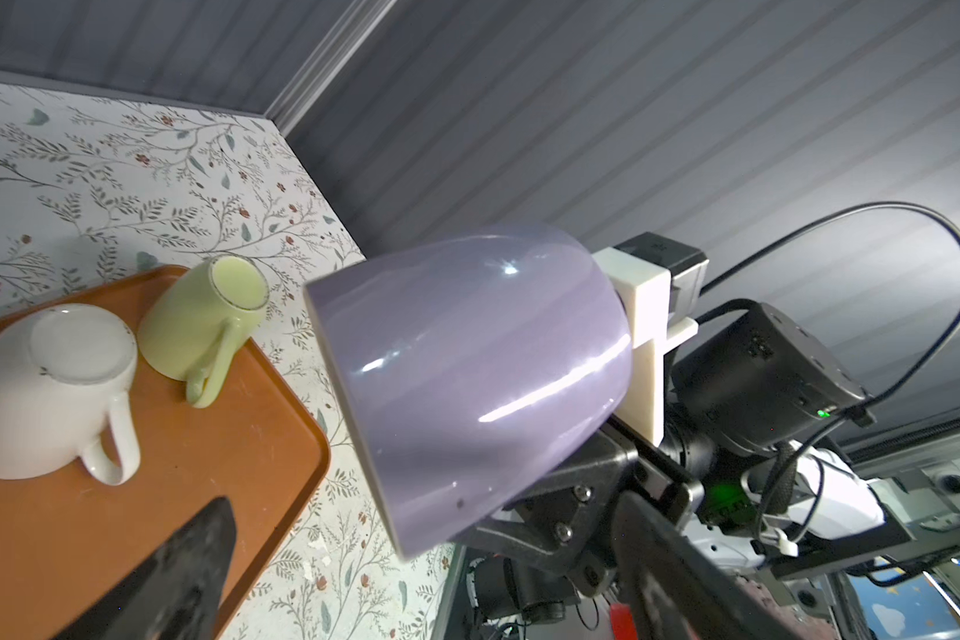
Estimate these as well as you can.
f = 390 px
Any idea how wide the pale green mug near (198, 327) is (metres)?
I'd say 0.081 m.
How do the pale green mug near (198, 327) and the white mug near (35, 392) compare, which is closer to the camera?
Closer: the white mug
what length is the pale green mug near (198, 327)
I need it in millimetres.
close to 121 mm
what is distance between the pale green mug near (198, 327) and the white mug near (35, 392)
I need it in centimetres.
Roughly 12.1 cm.
